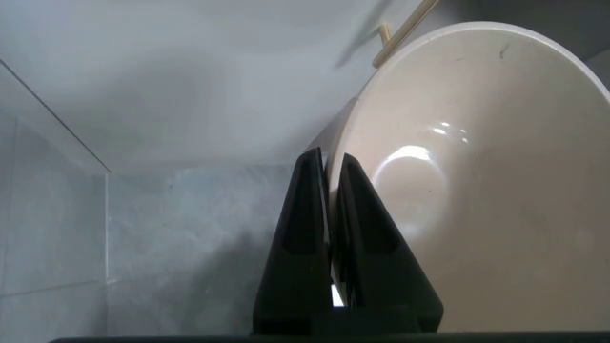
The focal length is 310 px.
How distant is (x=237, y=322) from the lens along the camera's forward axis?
2.419ft

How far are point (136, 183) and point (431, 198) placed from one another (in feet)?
2.41

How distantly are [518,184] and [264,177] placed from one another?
72.4cm

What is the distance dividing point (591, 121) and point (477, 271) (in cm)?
8.2

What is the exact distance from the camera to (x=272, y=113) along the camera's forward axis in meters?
0.46

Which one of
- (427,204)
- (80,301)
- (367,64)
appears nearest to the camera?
(427,204)

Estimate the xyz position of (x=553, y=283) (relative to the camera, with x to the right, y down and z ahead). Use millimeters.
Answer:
(108, 47, 133)

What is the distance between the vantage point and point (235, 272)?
76.4 cm

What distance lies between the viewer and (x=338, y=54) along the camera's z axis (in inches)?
13.46

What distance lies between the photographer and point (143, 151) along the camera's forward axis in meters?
0.51

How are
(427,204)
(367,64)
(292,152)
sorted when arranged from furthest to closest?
(292,152) → (367,64) → (427,204)

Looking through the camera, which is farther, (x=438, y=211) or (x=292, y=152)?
(x=292, y=152)

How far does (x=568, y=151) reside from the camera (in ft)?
0.43

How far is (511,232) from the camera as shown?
15.3cm

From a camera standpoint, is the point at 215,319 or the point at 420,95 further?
the point at 215,319

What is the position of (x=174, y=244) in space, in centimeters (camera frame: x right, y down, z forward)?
(-30.8, 16.6, 73.3)

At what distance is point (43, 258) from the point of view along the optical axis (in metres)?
0.41

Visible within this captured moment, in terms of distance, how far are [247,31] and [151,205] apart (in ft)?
1.92

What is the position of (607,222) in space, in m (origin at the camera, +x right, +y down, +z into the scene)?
(0.121, 0.019, 0.122)

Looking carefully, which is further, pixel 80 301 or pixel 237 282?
pixel 237 282

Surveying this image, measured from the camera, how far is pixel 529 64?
118mm

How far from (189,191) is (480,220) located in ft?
2.35

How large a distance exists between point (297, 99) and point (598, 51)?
0.49 metres
